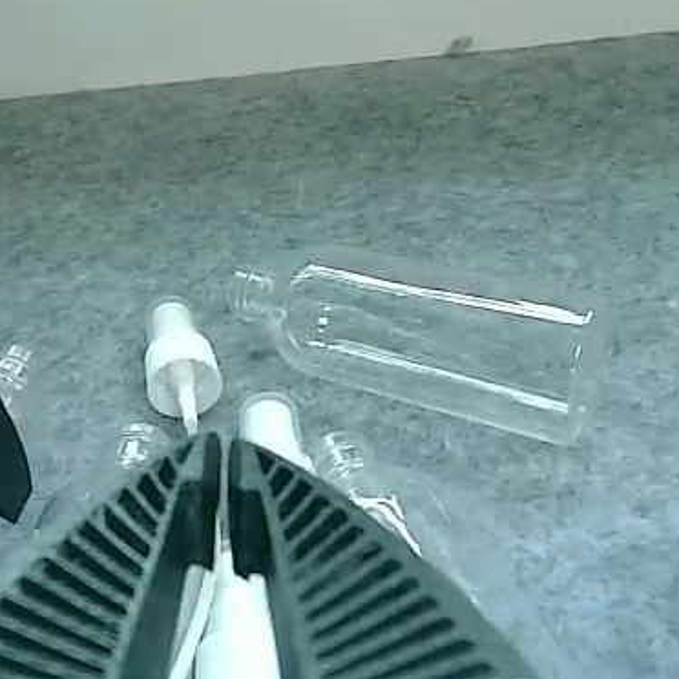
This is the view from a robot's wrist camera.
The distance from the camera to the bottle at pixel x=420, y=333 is 26.3 cm.
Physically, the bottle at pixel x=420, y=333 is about 11.3 cm in length.
